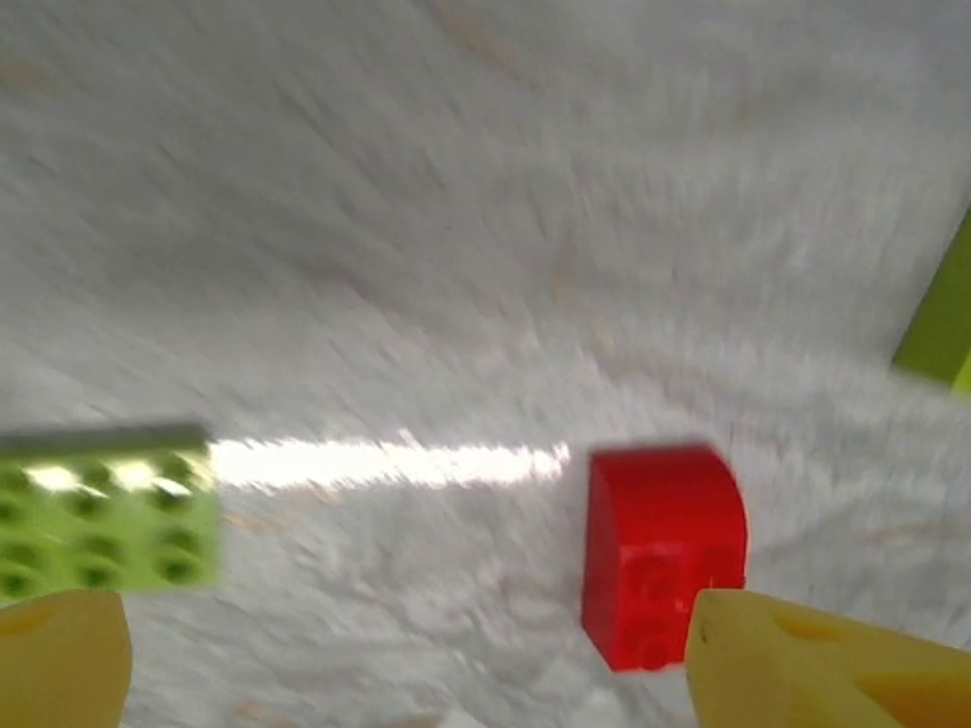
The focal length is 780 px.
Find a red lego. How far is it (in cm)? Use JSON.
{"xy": [663, 553], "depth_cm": 17.5}
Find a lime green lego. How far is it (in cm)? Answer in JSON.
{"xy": [52, 512], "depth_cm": 15.8}
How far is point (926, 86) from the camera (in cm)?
17.9
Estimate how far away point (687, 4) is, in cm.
16.6
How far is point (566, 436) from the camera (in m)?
0.18
